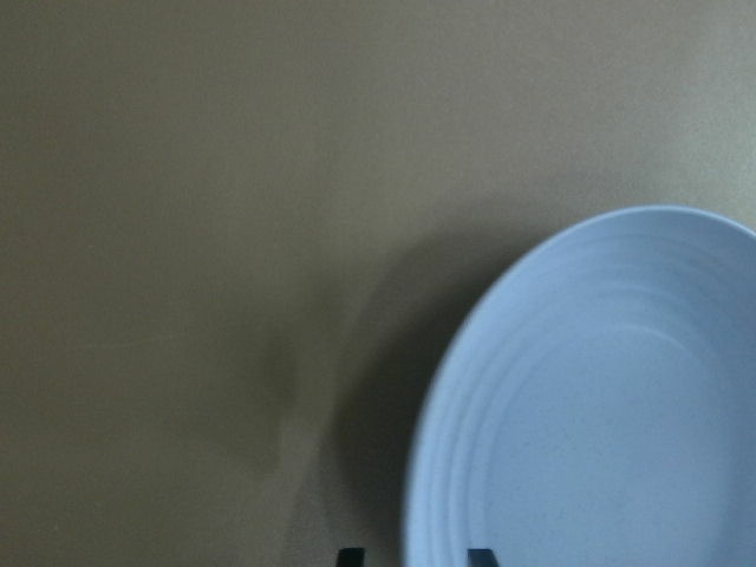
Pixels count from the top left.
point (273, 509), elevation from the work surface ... 0 millimeters
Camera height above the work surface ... 189 millimeters
